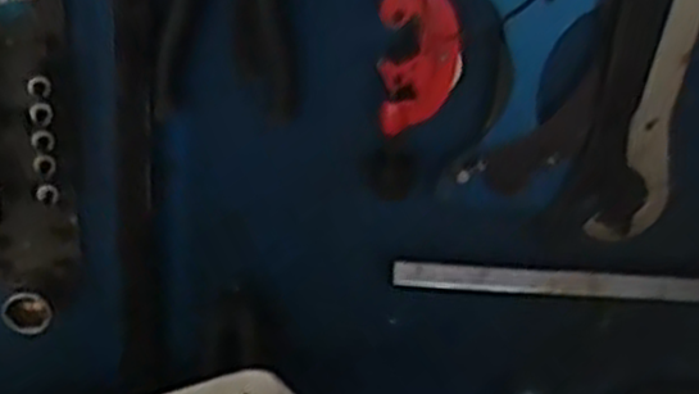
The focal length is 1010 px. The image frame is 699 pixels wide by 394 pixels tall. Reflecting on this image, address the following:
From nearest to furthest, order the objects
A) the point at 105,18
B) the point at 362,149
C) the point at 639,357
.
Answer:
the point at 105,18 → the point at 362,149 → the point at 639,357

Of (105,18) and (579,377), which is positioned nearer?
(105,18)

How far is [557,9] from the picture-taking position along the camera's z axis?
68.9 cm

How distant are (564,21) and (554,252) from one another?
0.178m

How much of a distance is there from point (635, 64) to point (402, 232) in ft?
0.676

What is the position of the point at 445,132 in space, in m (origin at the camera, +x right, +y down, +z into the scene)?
(0.067, -0.045, 0.704)

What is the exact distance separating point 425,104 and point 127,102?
0.199m

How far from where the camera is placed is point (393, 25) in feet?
2.139

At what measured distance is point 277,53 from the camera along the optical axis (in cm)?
67.2

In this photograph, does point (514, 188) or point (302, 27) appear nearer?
point (302, 27)

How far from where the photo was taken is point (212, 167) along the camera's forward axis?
707 mm

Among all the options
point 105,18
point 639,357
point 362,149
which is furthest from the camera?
point 639,357

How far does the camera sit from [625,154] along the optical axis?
29.62 inches

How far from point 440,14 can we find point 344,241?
182 millimetres

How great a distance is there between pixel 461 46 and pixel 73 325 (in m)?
0.346

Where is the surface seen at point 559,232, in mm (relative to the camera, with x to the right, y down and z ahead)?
(158, 27, 761)

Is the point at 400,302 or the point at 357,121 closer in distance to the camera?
the point at 357,121

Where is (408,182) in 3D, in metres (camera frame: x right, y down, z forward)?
(0.042, -0.010, 0.721)

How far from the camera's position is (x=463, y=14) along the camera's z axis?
672mm

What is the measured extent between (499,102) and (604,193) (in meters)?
0.117

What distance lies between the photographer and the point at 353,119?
27.40 inches

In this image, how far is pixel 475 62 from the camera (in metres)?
0.688

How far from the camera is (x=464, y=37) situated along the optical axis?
0.678 meters
